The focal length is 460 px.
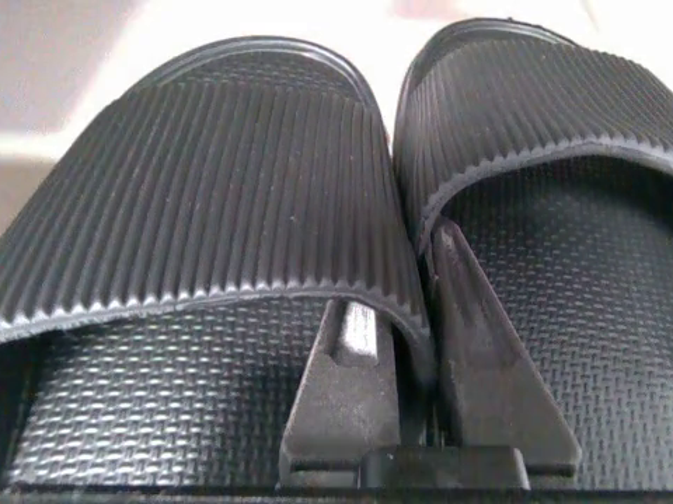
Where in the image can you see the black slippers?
(206, 210)

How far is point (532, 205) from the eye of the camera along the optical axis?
0.679 ft

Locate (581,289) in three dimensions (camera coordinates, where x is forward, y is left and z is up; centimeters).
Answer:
(19.8, -11.0, -1.7)

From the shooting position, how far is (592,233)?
20.8cm

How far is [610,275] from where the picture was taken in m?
0.201

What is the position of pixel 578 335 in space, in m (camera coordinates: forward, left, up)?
(0.189, -0.104, -0.036)

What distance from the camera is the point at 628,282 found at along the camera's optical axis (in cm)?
20.0

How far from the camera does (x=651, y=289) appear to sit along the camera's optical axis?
19.9cm

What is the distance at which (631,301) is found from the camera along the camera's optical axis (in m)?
0.197

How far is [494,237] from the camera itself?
0.658 feet

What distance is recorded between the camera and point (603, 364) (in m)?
0.185
